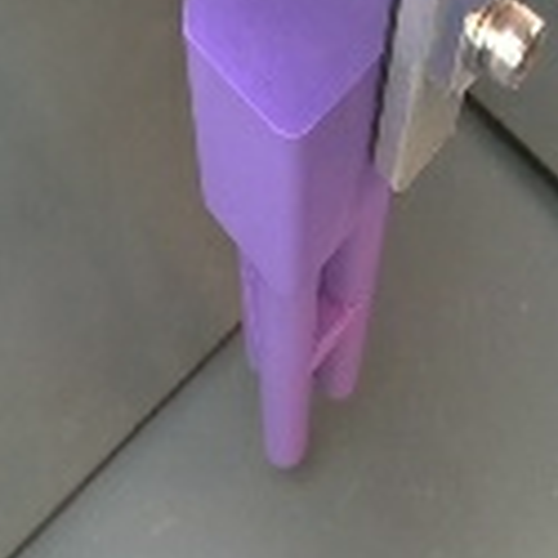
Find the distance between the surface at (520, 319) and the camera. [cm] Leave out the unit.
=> 30.0
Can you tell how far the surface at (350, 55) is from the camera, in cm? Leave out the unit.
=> 13.3
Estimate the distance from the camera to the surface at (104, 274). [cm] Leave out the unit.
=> 26.6
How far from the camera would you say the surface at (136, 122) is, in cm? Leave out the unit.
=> 26.3
